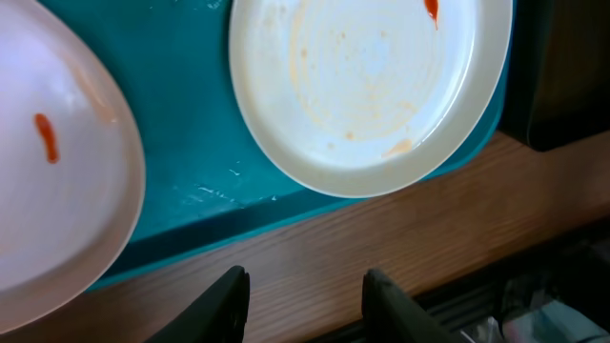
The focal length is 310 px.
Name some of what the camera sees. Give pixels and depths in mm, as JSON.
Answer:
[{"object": "tray", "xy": [191, 162], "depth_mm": 191}]

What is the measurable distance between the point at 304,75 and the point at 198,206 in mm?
108

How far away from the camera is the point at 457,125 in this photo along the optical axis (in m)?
0.231

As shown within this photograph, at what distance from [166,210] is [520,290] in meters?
0.389

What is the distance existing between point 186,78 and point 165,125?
2.9 centimetres

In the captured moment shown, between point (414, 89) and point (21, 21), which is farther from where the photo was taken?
point (414, 89)

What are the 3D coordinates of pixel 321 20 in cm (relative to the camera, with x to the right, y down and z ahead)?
(0.9, -8.9, 18.0)

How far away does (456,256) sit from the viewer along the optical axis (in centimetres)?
32.0

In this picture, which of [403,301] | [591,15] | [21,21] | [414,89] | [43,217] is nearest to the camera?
[403,301]

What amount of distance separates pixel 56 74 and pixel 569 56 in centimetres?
37.5

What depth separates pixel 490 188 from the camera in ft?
0.977

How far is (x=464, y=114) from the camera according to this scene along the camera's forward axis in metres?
0.229

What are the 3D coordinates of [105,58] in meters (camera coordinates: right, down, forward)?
(-0.102, -0.058, 0.156)

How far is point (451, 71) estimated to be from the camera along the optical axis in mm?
222

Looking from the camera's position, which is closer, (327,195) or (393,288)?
(393,288)

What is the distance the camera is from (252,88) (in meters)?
0.181

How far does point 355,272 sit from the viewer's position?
0.279 meters

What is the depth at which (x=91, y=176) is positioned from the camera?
17.1cm
